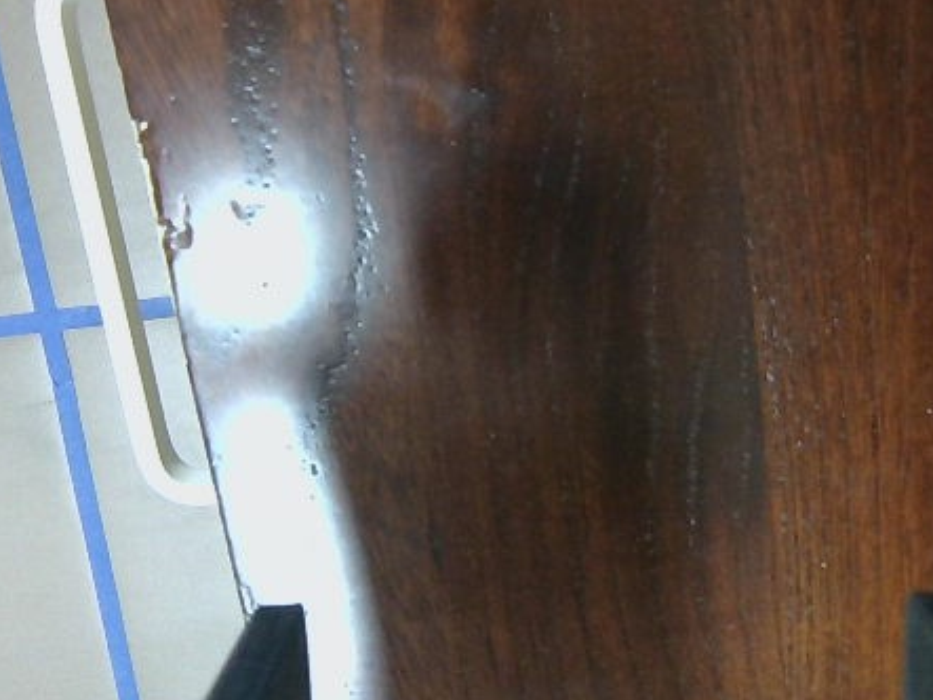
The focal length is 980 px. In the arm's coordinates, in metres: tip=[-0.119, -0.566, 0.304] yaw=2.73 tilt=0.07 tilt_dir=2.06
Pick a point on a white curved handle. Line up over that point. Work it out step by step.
White curved handle: pixel (146, 443)
Going straight down, the gripper lands at: (551, 428)
Error right in the image ≈ -0.124 m
Error up in the image ≈ -0.017 m
Image right, in the arm's axes = (cos(yaw), sin(yaw)) = (cos(2.73), sin(2.73)) = (-0.916, 0.400)
Image up, in the arm's axes = (-sin(yaw), cos(yaw)) = (-0.400, -0.916)
Move = error right · image right + error up · image up = -0.124 · (-0.916, 0.400) + (-0.017) · (-0.400, -0.916) = (0.120, -0.034) m
New position = tip + move = (-0.119, -0.566) + (0.120, -0.034) = (0.001, -0.600) m
Distance to move = √(0.120² + (-0.034)²) = 0.125 m
Lined up before moving (within 0.02 m)? 0.125 ≥ 0.02, so no
